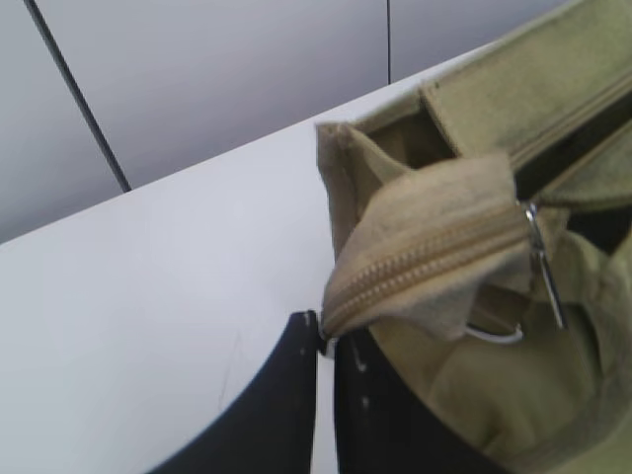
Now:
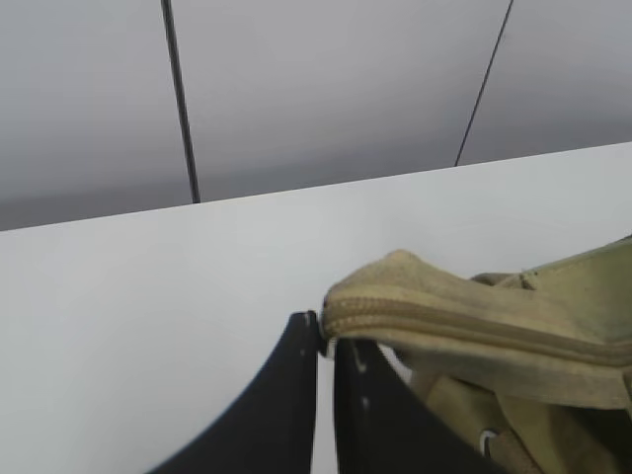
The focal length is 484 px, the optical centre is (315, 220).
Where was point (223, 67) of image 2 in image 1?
[119, 55]
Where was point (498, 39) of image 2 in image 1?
out of view
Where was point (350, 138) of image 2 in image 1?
[278, 100]
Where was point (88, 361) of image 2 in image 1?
[46, 383]
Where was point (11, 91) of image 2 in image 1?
out of view
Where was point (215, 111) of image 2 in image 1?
[127, 105]
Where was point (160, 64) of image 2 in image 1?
[50, 68]
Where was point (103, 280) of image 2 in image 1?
[47, 301]
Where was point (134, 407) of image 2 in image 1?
[104, 412]
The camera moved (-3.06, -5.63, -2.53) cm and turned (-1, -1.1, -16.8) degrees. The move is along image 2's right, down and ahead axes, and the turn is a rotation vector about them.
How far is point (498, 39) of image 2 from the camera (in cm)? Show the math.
Match in image 1: out of view, so can't triangulate
Depth by eye: about 55.7 cm
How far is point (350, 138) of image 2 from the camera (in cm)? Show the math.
Match in image 1: (278, 100)
Lens distortion: small
With the camera's turn undone = (278, 100) rotated by (1, 1.1, 16.8) degrees = (325, 87)
Parallax in y = 87 - 138 = -51 px
Pixels from centre = 87 - 220 = -133 px
Depth = (focal length * move down - pixels from centre * move ahead) / parallax = (484 * (-5.63) - (-133) * (-2.53)) / (-51) = (-2724.92 - 336.49) / (-51) = -3061.41 / (-51) = 60.0 cm
